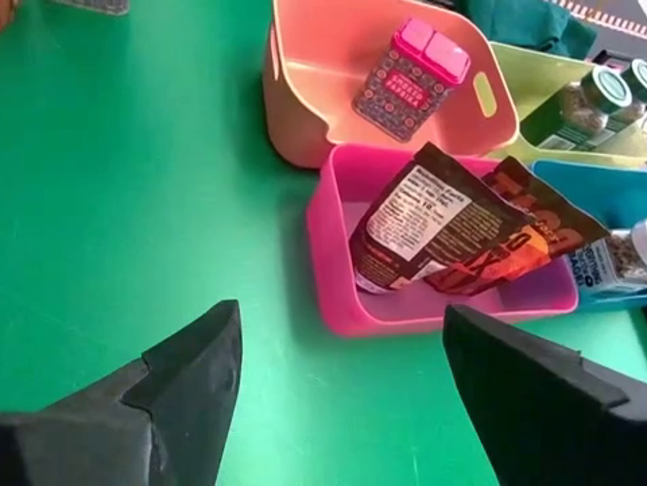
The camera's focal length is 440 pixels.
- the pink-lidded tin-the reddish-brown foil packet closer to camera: The reddish-brown foil packet.
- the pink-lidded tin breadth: 6.1 cm.
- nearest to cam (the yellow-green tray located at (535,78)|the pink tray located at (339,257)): The pink tray.
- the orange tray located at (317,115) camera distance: 28.5 cm.
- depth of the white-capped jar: 31.0 cm.
